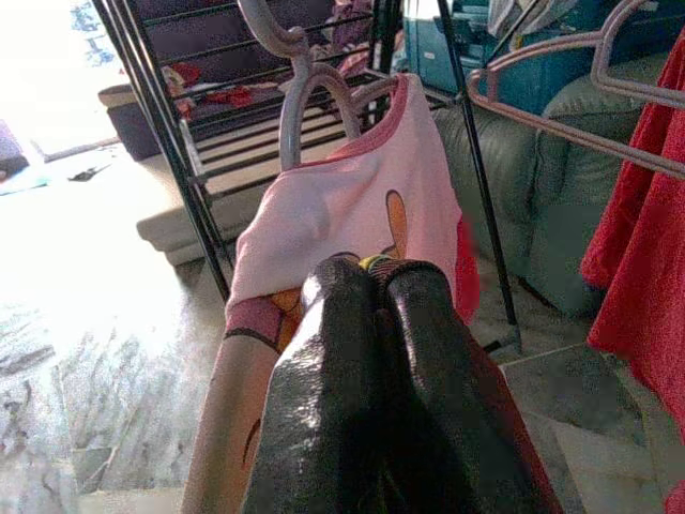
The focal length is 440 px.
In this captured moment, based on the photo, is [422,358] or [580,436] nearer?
[422,358]

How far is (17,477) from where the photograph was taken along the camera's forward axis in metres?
0.878

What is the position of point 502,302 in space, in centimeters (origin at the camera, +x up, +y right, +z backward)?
(-11.3, 38.2, -105.4)

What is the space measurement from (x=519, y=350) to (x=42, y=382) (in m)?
1.151

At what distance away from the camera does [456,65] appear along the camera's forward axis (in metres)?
0.808

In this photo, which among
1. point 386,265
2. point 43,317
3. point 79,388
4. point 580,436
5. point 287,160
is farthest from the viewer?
point 43,317

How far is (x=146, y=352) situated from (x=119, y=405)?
0.153 m

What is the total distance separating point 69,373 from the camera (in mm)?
1083

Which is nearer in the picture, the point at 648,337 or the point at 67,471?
the point at 648,337

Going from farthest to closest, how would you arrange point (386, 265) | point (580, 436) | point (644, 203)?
point (580, 436) > point (644, 203) > point (386, 265)

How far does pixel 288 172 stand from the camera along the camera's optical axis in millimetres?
175

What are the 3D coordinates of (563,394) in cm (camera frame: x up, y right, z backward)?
(-27.4, 43.1, -85.1)

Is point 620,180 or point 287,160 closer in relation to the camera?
point 287,160

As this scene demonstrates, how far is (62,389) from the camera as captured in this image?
104.1 centimetres

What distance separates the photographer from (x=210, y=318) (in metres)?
1.165

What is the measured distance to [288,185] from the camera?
17.2 cm

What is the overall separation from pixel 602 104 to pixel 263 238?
751mm

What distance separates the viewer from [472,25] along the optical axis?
0.925 m

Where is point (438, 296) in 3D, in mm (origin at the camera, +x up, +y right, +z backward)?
(-7, 16, -74)

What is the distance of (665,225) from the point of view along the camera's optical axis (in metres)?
0.528

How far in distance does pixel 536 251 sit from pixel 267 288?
0.925 m

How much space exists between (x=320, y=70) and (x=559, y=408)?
85.8 cm

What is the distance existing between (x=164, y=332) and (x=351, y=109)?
1078 mm
